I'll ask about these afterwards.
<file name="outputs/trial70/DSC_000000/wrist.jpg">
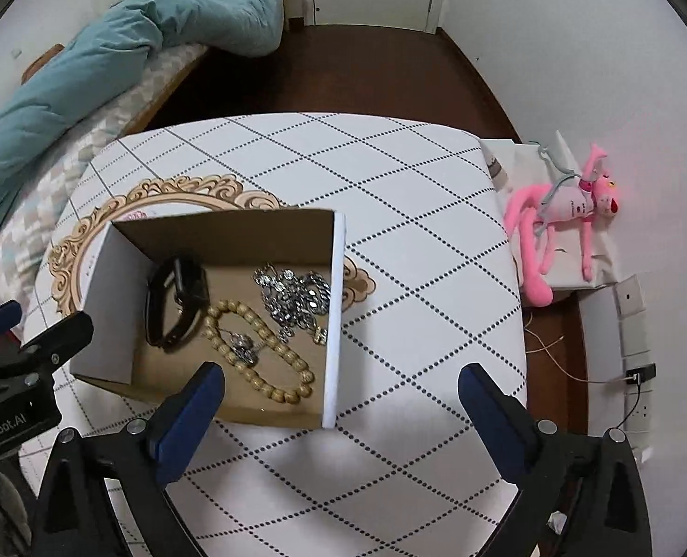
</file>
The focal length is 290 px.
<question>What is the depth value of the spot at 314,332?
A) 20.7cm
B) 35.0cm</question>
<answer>A)</answer>
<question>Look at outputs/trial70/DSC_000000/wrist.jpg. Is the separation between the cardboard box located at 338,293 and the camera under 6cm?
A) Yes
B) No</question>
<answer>B)</answer>
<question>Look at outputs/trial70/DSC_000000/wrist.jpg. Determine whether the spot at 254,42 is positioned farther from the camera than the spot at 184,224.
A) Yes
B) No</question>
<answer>A)</answer>
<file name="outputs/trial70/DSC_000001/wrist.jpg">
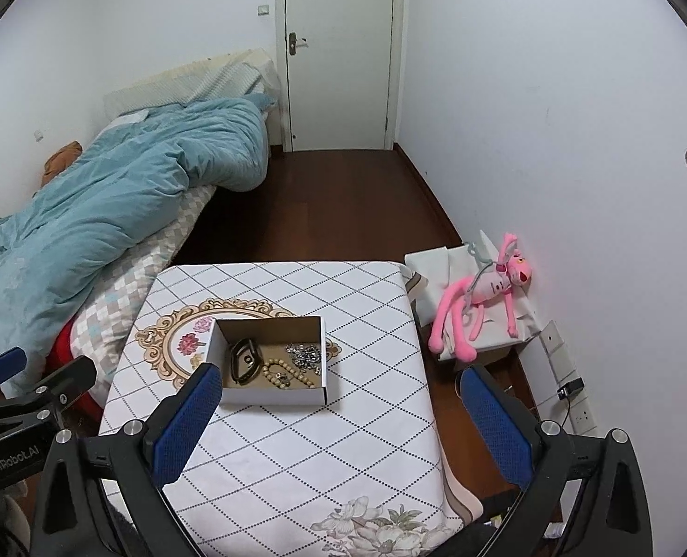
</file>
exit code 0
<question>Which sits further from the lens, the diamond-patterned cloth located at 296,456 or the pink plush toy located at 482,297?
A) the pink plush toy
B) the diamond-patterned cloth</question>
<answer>A)</answer>
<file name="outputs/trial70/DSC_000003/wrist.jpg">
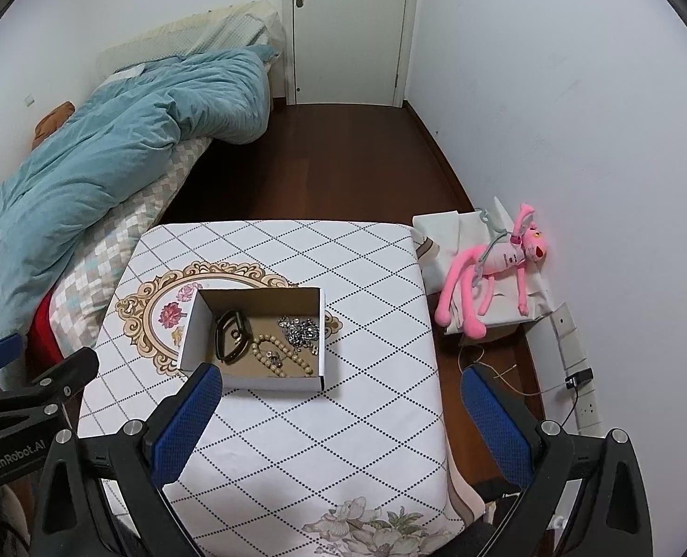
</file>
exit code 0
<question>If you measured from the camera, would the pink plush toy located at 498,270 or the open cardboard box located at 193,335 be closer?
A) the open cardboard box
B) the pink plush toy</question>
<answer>A)</answer>
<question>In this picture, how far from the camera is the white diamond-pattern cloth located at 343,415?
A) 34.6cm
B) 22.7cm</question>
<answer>A)</answer>
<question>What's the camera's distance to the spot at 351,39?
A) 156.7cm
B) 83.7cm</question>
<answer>A)</answer>
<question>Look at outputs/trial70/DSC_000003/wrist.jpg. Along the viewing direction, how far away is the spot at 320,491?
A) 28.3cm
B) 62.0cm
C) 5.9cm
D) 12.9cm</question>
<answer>A)</answer>
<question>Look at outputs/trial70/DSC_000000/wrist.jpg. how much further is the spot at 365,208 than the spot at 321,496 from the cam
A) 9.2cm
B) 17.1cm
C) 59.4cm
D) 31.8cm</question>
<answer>A)</answer>
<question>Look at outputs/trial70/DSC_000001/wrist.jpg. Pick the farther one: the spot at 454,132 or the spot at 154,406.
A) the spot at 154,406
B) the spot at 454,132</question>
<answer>B)</answer>
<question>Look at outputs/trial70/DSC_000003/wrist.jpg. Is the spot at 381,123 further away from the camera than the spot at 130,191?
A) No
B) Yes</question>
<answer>B)</answer>
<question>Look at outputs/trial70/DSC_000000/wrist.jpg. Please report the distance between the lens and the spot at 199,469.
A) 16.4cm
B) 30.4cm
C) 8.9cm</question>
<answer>A)</answer>
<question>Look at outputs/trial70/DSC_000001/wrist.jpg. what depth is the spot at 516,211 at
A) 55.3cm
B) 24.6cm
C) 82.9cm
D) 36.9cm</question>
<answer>C)</answer>
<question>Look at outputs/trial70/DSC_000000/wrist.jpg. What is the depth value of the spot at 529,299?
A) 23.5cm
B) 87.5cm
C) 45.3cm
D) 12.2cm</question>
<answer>C)</answer>
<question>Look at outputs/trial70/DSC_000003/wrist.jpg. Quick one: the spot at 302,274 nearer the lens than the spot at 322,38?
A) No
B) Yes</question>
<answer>B)</answer>
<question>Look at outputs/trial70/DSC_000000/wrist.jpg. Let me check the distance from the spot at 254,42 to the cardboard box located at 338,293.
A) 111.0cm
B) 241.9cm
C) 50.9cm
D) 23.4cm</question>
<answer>A)</answer>
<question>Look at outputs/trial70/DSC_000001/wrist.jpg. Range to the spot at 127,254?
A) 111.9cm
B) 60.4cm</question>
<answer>B)</answer>
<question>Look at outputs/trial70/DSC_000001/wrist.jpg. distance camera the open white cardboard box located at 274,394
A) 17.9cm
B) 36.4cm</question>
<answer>B)</answer>
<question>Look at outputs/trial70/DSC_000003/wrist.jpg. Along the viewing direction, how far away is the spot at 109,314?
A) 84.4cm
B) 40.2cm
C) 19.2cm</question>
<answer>B)</answer>
